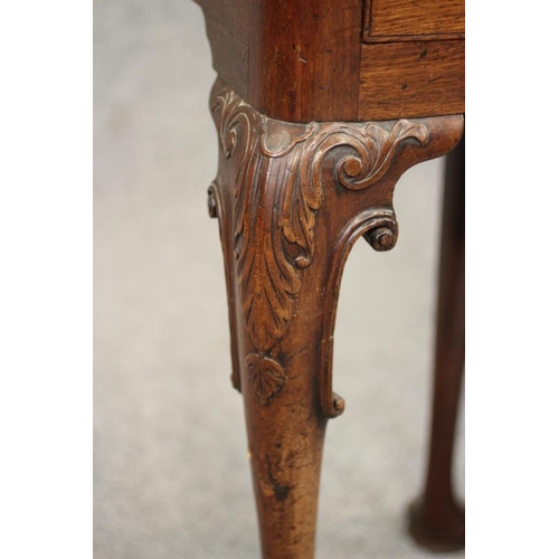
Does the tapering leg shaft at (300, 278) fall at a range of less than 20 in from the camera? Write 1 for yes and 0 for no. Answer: 0
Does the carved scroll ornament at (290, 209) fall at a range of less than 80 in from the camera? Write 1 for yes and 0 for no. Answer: 1
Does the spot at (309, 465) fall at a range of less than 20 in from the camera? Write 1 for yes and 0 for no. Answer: 0
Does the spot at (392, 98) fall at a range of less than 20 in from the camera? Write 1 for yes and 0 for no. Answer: 0
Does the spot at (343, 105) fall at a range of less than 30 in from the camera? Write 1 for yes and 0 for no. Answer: 0
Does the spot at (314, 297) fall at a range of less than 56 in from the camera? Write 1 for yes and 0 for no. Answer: 1
